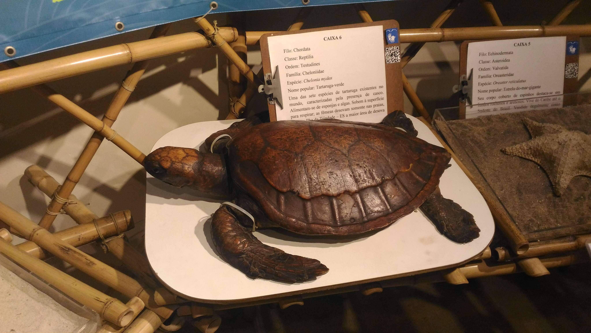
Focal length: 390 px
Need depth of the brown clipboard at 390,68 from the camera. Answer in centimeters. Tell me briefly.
Roughly 94.8 cm.
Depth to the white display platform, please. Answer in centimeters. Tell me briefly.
Estimated at 76.2 cm.
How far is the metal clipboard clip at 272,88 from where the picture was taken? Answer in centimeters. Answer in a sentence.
That's 88.5 cm.
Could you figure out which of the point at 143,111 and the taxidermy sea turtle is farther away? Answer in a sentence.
The point at 143,111 sits farther back.
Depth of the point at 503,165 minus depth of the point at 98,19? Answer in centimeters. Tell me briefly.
17.8 cm, approximately.
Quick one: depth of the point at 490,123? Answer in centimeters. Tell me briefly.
102.9 cm, roughly.
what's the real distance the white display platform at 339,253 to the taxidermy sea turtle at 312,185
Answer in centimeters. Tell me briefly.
roughly 14.6 cm
